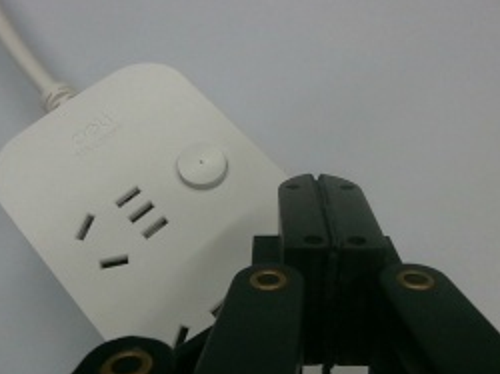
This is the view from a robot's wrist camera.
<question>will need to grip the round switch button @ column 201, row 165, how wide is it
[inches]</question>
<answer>Just about 0.6 in.</answer>
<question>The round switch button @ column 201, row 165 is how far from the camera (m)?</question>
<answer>That's 0.126 m.</answer>
